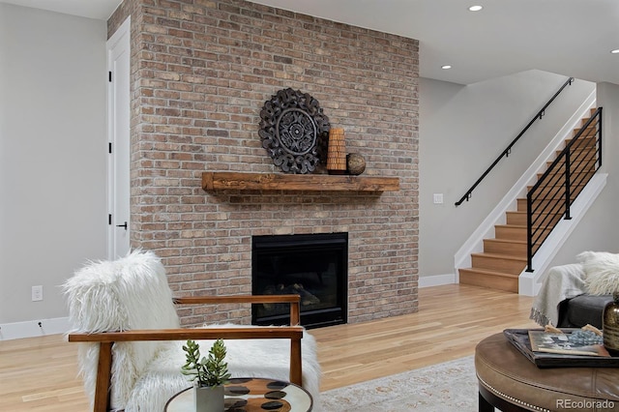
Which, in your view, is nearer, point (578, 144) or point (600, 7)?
point (600, 7)

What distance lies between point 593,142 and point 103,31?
23.4 ft

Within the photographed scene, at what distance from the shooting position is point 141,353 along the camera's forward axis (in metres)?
2.05

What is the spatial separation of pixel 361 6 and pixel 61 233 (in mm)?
3139

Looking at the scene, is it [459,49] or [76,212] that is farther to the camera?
[459,49]

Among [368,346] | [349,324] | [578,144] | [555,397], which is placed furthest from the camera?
[578,144]

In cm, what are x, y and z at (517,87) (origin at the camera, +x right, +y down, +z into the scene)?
(306, -174, 746)

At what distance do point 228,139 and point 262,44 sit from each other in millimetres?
849

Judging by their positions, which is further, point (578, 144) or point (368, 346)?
point (578, 144)

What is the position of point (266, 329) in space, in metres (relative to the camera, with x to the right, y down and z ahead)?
(-0.17, 0.48, 1.99)

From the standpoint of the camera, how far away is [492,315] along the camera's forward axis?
192 inches

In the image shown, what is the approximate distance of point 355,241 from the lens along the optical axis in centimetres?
465

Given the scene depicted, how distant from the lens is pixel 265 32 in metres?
4.12

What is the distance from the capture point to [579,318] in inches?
131

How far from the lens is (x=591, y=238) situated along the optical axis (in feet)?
22.0

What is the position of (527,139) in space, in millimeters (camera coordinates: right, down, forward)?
(3277, -995, 7633)

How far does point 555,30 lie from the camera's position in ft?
15.6

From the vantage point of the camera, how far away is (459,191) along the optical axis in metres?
6.82

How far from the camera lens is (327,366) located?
133 inches

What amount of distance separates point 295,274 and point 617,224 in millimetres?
5240

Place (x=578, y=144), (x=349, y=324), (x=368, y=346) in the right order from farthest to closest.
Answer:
1. (x=578, y=144)
2. (x=349, y=324)
3. (x=368, y=346)

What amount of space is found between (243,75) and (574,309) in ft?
9.62

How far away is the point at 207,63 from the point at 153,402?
8.88 feet
